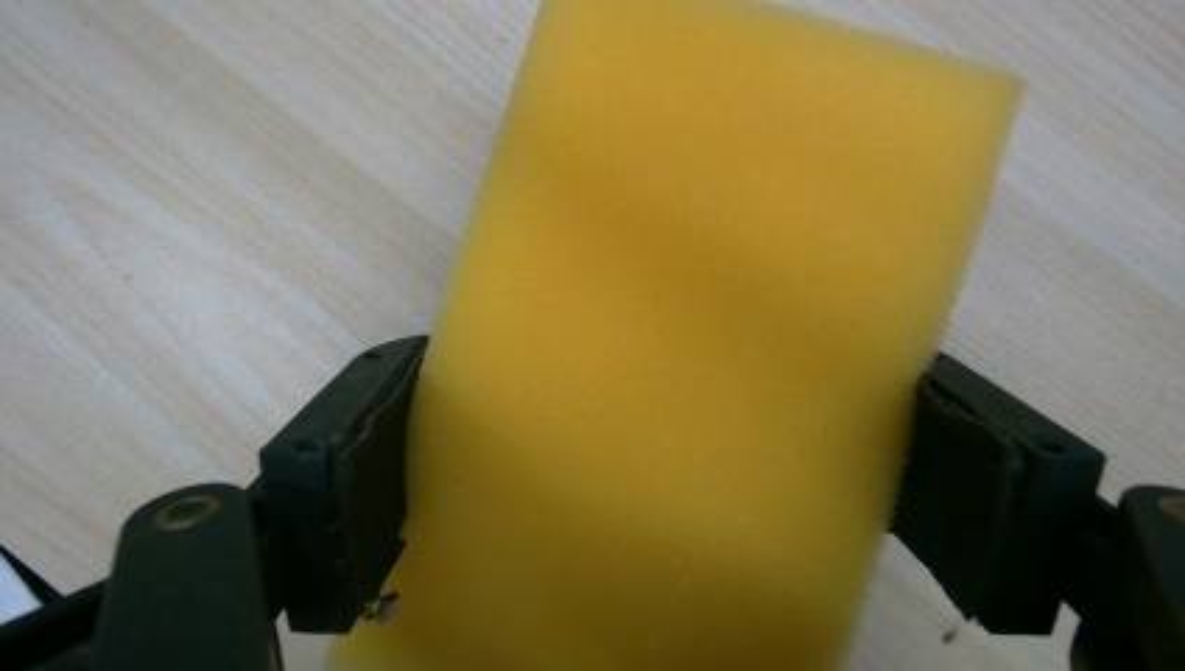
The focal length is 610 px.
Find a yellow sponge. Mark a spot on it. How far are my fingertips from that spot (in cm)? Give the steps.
Where the fingertips would meet: pixel (639, 370), depth: about 11.2 cm
Yellow sponge: pixel (747, 152), depth: about 8.0 cm
Forward = object depth - fingertip depth = 8.0 - 11.2 = -3.2 cm
Right of the fingertips: about 1.2 cm
Down from the fingertips: about -3.1 cm
Distance = sqrt(forward^2 + right^2 + down^2) = sqrt((-3.2)^2 + 1.2^2 + (-3.1)^2) = 4.6 cm
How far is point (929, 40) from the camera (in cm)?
13.3
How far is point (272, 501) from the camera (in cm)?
6.5
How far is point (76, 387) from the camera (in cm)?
13.0
